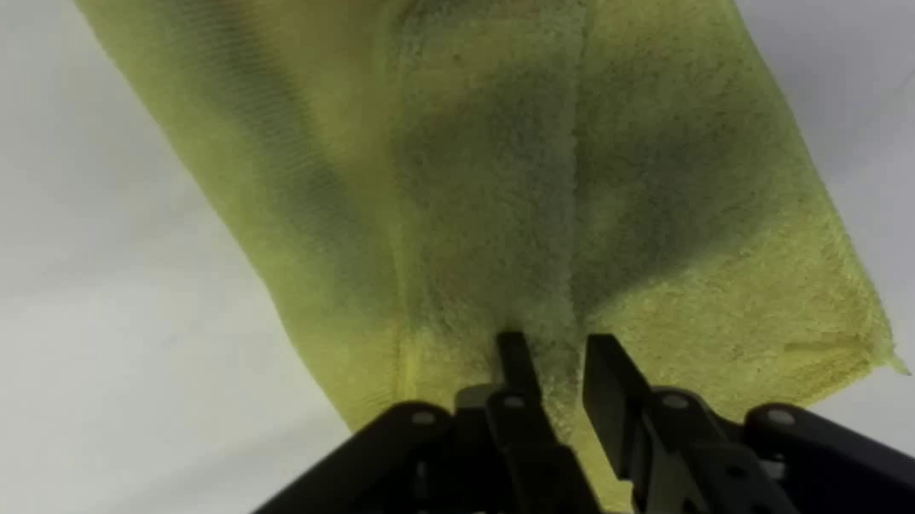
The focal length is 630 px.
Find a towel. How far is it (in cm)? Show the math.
Position in the image: (495, 154)
Edge pixels: (266, 285), (744, 28)
Size in pixels = sqrt((744 - 266)**2 + (285 - 28)**2) = 543 px
Physical size ~ 14.4 cm
Distance from the camera = focal length * physical size / size in pixels = 630 * 14.4 / 543 = 16.7 cm
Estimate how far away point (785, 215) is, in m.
0.173
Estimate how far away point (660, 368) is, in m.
0.185
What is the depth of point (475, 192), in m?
0.165
